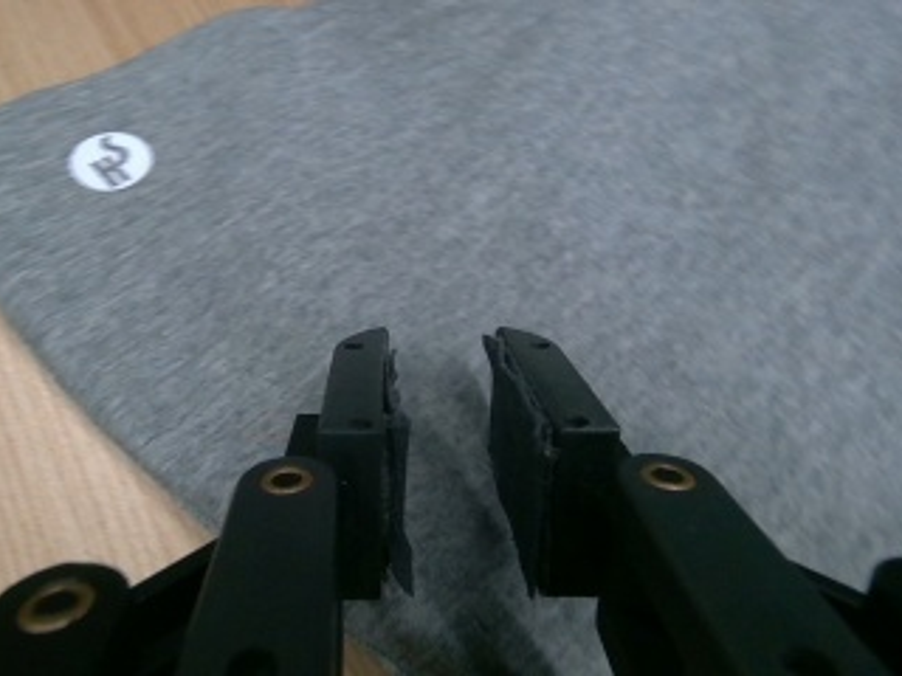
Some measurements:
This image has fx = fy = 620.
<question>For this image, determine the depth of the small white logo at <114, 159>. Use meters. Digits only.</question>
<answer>0.143</answer>
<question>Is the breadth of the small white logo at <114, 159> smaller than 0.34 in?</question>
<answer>nope</answer>
